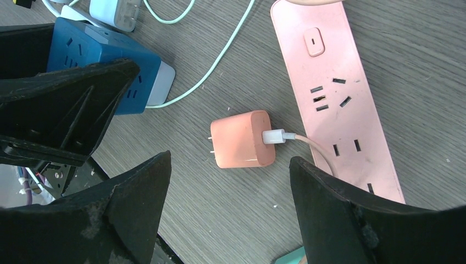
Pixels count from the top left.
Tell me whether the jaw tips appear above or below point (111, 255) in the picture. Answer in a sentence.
In the picture, the jaw tips are above point (111, 255).
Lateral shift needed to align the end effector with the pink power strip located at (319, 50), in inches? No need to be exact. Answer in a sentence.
The lateral offset of the pink power strip located at (319, 50) from the gripper fingertips is 2 in to the right.
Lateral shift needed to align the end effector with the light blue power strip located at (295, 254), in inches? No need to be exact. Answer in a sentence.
The lateral offset of the light blue power strip located at (295, 254) from the gripper fingertips is 2 in to the right.
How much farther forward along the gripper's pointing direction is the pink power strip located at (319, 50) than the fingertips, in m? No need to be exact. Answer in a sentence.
Along the tool axis, the pink power strip located at (319, 50) sits beyond the tool tip by 0.05 m.
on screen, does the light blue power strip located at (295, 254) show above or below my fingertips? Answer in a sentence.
The light blue power strip located at (295, 254) appears below the fingertips in the picture.
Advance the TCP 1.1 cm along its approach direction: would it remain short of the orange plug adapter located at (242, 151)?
yes
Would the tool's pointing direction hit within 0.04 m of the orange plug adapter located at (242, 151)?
yes
